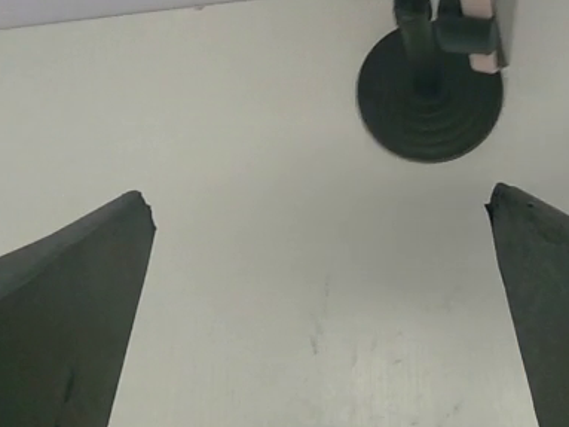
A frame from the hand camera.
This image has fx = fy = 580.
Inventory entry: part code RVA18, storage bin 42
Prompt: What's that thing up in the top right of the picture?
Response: It looks like a dark stand with a disc-shaped base and a post.

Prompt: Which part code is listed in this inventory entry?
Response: RVA18

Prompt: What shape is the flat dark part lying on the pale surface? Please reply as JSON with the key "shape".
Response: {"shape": "round"}

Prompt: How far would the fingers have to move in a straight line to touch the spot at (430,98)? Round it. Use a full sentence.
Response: The straight-line distance between the gripper tips and the spot at (430,98) is 12 inches.

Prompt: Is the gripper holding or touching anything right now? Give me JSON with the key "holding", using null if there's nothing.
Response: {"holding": null}

